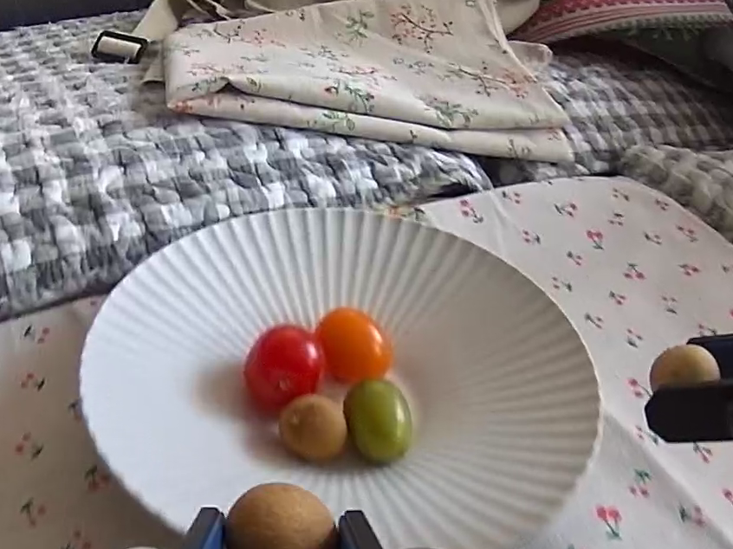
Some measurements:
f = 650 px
**Question:** With the white ribbed plate at [496, 374] as the fixed target, is the small tan-brown fruit at [283, 542] moved down or up in the image?
**Answer:** up

**Question:** Keeping the white ribbed plate at [496, 374] where it is, which way must the orange tomato at [356, 347] be moved to reach it, right or left?
**Answer:** right

**Question:** If the fingers spread to 0.01 m, is the red tomato at [283, 366] narrow enough for them? Return a boolean.
**Answer:** False

**Question:** When the white ribbed plate at [496, 374] is moved to the small tan-brown fruit at [283, 542], does it go right or left in the photo?
**Answer:** left

